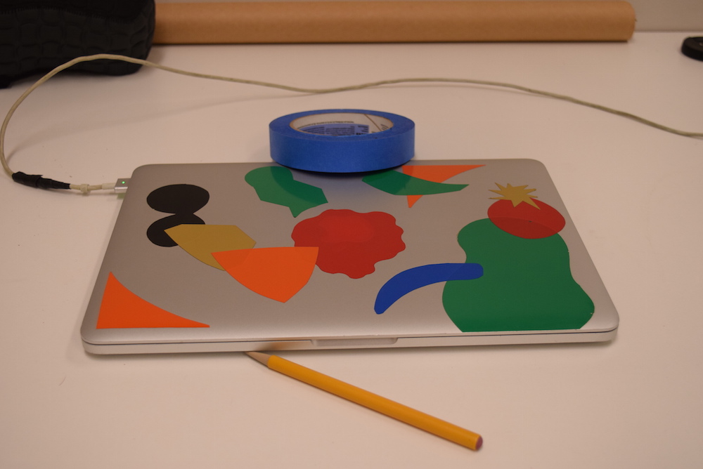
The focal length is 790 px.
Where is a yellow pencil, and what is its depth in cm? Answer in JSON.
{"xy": [372, 400], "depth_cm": 43.5}
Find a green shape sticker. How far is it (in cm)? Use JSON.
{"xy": [515, 284], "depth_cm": 48.9}
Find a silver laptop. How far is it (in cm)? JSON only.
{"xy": [342, 260], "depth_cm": 50.7}
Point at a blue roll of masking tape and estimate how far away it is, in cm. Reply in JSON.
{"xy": [342, 141], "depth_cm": 59.9}
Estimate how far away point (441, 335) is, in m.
0.460
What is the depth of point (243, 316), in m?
0.468
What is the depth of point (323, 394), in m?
0.447
